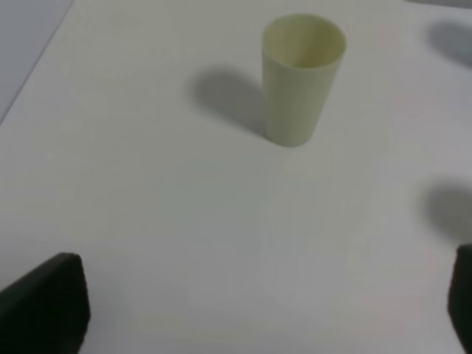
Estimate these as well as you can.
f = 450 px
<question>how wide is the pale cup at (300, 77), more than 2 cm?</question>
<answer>Yes.</answer>
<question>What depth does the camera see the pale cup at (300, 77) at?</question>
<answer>The depth is 12.6 in.</answer>
